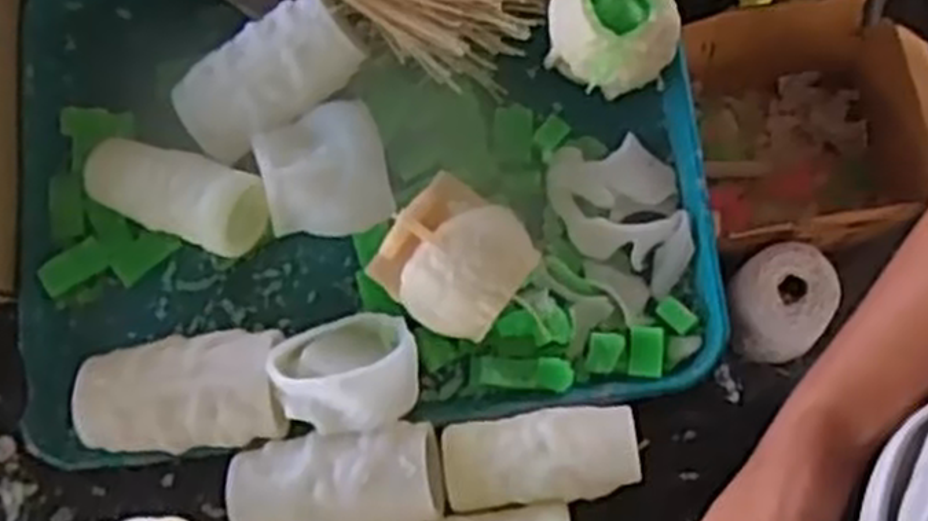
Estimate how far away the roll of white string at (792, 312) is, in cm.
127.1
